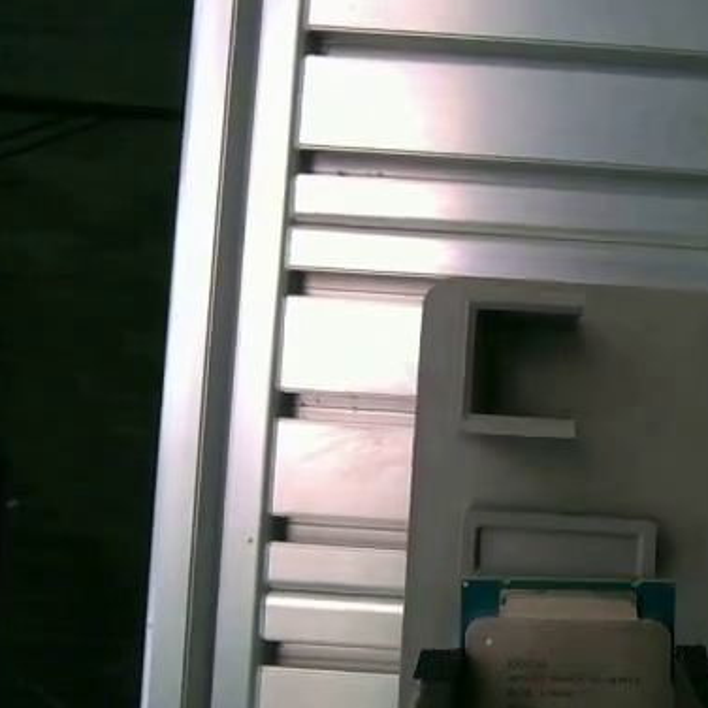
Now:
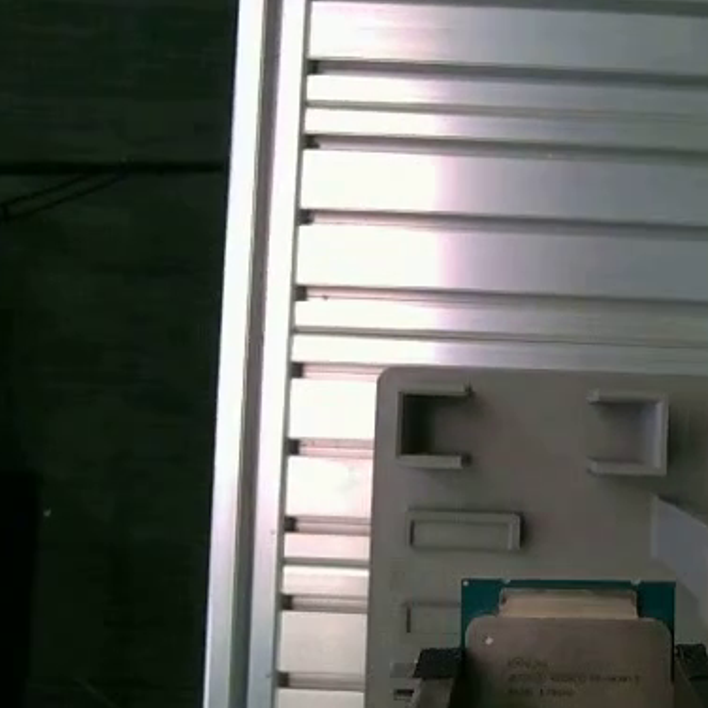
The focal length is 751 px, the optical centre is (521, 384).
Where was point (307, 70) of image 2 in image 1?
out of view
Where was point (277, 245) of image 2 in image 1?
[269, 85]
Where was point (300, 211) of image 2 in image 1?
[305, 35]
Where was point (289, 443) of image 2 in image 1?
[279, 398]
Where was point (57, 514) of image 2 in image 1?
[24, 505]
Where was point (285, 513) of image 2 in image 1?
[271, 509]
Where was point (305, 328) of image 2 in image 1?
[310, 218]
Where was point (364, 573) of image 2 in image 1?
[395, 609]
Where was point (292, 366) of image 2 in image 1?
[288, 276]
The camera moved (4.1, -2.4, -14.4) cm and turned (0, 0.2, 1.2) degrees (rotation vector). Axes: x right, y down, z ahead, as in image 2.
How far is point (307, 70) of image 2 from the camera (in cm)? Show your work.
Match in image 1: out of view, so can't triangulate
Depth by eye ≈ 39.3 cm
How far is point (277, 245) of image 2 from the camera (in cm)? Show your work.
Match in image 1: (269, 85)
Lens distortion: small
Corrected for the turn = (269, 85) rotated by (0, -0.2, -1.2) degrees = (260, 90)
Shift in y = 90 − 245 = -155 px
Pixels from centre = 90 − 384 = -294 px
Depth = (focal length × move down − pixels from centre × move ahead) / shift = (751 × (-2.4) − (-294) × (-14.4)) / (-155) = (-1802.4 − 4233.6) / (-155) = -6036 / (-155) = 38.9 cm
